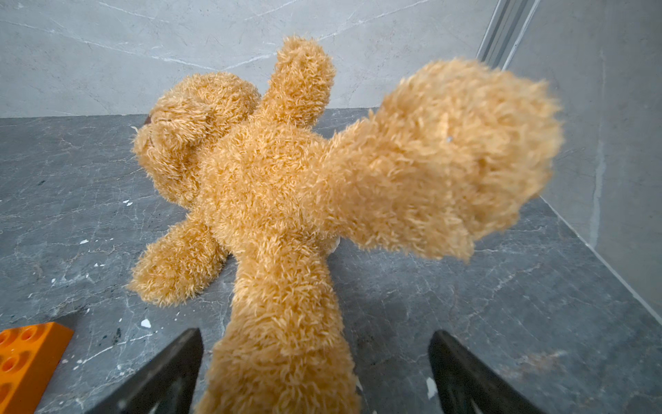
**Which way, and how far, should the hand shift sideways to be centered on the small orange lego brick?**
18.3 centimetres left

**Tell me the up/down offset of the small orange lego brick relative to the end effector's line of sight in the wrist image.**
5.6 centimetres down

